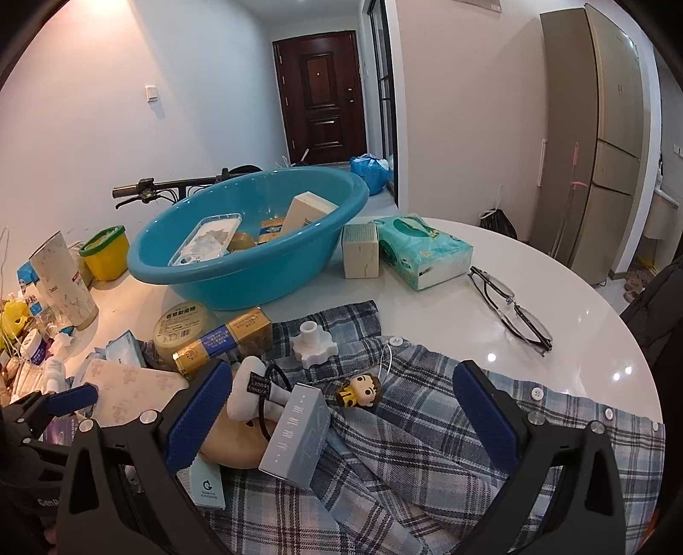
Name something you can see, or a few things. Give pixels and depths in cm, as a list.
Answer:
- plaid shirt [427, 427]: 16.9 cm
- grey box [297, 436]: 13.1 cm

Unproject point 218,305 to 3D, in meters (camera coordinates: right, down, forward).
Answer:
(-0.134, 0.023, 0.267)

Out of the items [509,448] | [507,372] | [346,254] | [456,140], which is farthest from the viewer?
[456,140]

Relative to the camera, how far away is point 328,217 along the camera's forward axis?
244 mm

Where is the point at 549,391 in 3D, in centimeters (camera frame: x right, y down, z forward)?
(18.3, 9.3, 16.1)

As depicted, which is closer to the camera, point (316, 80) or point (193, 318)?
point (193, 318)

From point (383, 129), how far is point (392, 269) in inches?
108.92

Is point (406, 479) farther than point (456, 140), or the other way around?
point (456, 140)

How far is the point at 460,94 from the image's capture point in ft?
3.32

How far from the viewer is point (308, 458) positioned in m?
0.14

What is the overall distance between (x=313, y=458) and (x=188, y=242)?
330 mm

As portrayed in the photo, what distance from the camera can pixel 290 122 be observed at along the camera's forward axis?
3299mm

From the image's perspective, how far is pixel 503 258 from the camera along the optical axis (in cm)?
32.6

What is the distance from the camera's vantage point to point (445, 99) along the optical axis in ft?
3.42

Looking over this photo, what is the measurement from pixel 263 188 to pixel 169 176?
1.04 meters

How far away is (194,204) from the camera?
15.92 inches

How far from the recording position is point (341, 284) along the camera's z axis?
319 mm

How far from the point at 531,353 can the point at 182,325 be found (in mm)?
337
